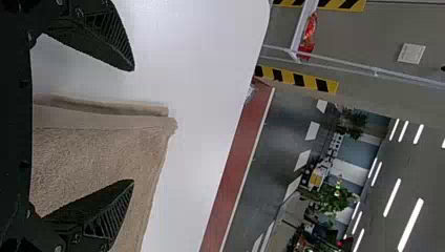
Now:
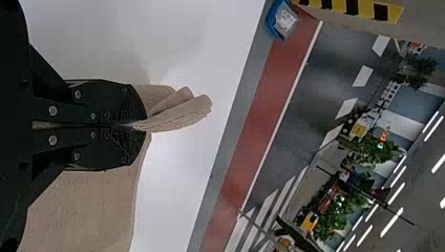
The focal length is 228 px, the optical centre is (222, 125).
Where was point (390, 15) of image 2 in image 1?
[329, 87]
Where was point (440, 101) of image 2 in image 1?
[376, 148]
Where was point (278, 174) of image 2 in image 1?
[246, 234]
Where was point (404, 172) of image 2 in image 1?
[361, 218]
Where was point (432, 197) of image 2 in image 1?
[389, 242]
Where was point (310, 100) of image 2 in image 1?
[270, 156]
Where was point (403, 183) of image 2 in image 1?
[362, 229]
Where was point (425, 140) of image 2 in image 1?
[372, 185]
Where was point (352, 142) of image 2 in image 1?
[311, 192]
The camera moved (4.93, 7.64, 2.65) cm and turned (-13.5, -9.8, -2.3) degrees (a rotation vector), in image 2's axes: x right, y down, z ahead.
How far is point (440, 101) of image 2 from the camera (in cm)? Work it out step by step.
In image 1: (376, 148)
Lens distortion: small
With the camera's turn undone = (376, 148) rotated by (13.5, 9.8, 2.3) degrees = (441, 101)
Parallax in x = 441 - 440 = 1 px, too small to triangulate
Depth by eye ≈ 1131.3 cm
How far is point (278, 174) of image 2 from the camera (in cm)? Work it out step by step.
In image 1: (246, 234)
Lens distortion: small
With the camera's turn undone = (246, 234) rotated by (13.5, 9.8, 2.3) degrees = (280, 177)
Parallax in y = 177 - 174 = 3 px, too small to triangulate
Depth by eye ≈ 437.5 cm
